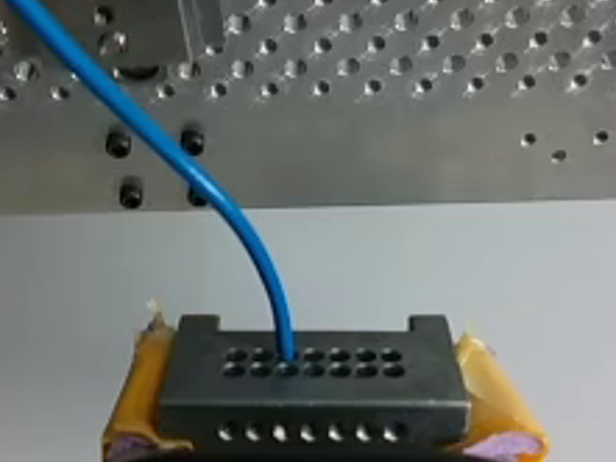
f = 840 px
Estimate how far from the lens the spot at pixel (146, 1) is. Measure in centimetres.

Roughly 29 cm.

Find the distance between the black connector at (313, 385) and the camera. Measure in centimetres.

The camera is 11 cm from the black connector at (313, 385).

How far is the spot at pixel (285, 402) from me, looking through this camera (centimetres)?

It's 11 cm away.

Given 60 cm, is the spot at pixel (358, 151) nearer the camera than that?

Yes.

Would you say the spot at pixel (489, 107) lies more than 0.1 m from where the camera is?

Yes.

